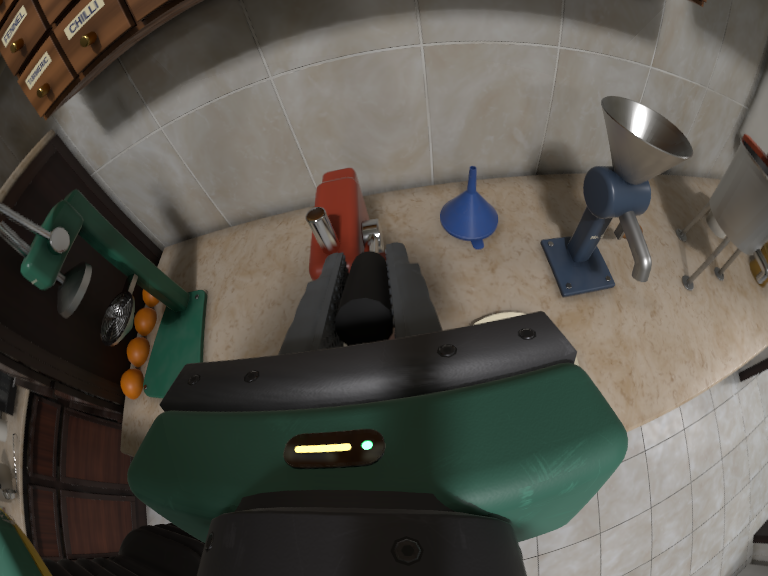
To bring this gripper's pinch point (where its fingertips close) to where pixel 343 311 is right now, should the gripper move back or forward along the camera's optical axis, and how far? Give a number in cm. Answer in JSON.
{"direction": "back", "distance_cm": 6.8}

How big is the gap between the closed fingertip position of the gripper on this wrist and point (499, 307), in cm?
33.8

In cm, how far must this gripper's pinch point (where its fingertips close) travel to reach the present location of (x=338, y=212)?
13.5

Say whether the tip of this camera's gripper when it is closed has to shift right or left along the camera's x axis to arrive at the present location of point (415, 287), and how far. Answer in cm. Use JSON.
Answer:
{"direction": "right", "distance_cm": 2.3}

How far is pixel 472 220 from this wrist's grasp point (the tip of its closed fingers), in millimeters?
381

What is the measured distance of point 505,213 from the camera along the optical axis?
1.808 feet

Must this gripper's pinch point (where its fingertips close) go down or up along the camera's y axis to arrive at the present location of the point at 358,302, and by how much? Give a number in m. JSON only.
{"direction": "down", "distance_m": 0.019}

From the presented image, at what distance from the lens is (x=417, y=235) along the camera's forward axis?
555mm

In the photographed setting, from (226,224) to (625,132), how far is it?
2.597 feet

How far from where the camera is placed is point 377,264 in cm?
16.6

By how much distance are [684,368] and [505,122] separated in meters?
0.58

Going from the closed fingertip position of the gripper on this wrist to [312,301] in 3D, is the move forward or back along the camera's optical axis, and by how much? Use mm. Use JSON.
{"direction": "back", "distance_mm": 59}

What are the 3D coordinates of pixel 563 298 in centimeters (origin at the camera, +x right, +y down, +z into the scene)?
(30.3, 1.8, 44.3)

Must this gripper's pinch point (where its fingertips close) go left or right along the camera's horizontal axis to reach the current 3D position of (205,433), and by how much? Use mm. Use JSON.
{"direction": "left", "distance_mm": 30}

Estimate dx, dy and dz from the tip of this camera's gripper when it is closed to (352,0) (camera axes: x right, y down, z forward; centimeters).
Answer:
(-3.6, -40.2, 10.4)

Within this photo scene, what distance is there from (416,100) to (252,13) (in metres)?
0.32

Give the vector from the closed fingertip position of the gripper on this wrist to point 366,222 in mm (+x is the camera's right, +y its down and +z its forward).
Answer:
(-8, -53, 117)

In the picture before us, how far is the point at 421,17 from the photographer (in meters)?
0.32

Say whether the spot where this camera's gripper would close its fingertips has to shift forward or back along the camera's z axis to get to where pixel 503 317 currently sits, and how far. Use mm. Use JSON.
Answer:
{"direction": "forward", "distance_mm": 246}

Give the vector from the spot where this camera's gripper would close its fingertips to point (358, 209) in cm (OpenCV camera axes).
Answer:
(-1.7, -7.0, 12.5)
